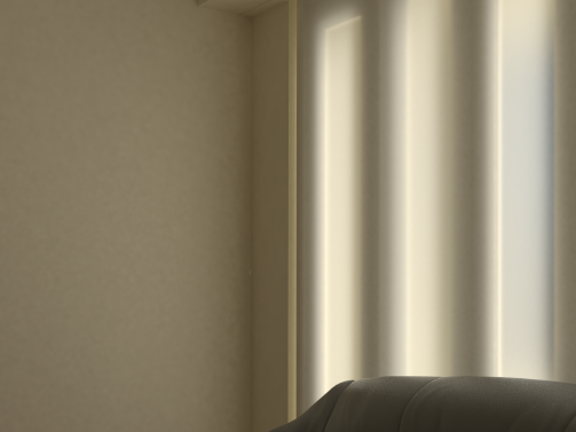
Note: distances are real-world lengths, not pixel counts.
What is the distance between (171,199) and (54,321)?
799 millimetres

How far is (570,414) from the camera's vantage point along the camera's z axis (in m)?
2.75

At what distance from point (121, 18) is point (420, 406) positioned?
2.47m

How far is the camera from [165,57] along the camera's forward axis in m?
4.90

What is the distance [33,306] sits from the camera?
4.47 meters

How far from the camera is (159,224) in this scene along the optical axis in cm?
481

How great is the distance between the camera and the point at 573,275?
3239mm

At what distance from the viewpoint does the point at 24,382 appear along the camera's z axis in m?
4.42

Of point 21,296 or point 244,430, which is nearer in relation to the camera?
point 21,296

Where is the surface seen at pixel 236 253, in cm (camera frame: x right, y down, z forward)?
(-25, 19, 502)

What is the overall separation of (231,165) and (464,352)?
1822 millimetres

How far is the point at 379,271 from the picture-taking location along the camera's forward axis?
412 centimetres

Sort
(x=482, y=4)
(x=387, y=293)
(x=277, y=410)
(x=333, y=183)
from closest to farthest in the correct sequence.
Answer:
(x=482, y=4) → (x=387, y=293) → (x=333, y=183) → (x=277, y=410)

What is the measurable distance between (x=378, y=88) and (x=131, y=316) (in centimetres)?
155

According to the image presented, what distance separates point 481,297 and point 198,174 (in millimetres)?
1816

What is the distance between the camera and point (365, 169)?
4.25 metres

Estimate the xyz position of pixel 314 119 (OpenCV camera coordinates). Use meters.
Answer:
(0.12, -0.43, 4.60)

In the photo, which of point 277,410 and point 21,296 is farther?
point 277,410

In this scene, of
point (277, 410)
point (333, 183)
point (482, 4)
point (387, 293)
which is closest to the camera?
point (482, 4)

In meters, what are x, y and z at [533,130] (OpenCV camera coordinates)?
(0.83, -0.29, 3.44)

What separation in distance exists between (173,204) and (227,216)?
290mm

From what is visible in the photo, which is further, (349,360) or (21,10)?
(21,10)

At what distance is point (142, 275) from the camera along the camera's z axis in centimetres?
475
